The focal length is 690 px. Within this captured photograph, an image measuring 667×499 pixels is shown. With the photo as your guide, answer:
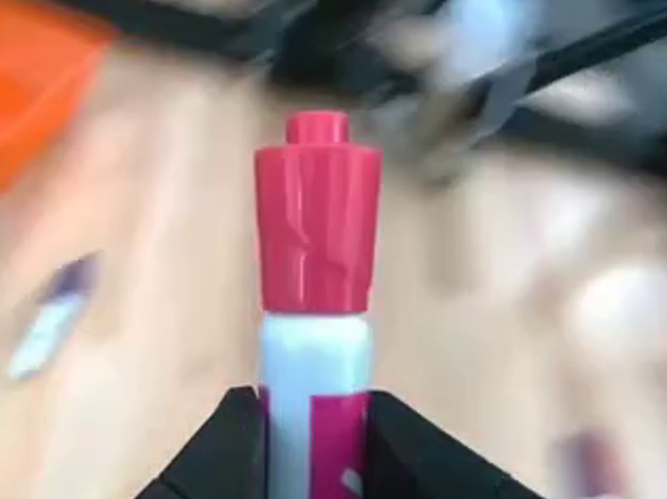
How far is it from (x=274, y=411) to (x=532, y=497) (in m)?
0.036

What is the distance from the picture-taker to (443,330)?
1.557 feet

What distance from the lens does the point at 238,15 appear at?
65.6cm

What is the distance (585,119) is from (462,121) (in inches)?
7.27

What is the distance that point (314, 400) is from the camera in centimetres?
9.1

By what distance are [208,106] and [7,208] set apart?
0.662ft

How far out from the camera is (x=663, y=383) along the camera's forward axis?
1.683 feet

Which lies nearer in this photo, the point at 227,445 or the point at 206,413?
the point at 227,445

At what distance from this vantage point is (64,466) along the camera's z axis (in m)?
0.319

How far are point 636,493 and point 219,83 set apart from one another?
1.442ft

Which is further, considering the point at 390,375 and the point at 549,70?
the point at 549,70

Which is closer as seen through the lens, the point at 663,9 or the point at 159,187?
the point at 159,187

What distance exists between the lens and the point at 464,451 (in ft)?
0.275

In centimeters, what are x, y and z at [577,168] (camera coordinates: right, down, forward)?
(22.7, -7.5, 68.9)

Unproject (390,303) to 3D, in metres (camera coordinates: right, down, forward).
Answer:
(0.038, 0.038, 0.478)

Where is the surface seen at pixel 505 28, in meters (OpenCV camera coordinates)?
(0.122, -0.159, 0.530)

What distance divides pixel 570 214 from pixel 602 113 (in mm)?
172

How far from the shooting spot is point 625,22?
60.9cm

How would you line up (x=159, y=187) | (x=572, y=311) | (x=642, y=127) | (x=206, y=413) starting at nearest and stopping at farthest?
1. (x=206, y=413)
2. (x=159, y=187)
3. (x=572, y=311)
4. (x=642, y=127)

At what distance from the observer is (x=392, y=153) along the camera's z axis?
587 mm

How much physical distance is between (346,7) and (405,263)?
0.224m

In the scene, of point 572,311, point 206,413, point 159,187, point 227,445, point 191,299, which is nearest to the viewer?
point 227,445

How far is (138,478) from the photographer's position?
32.8 cm
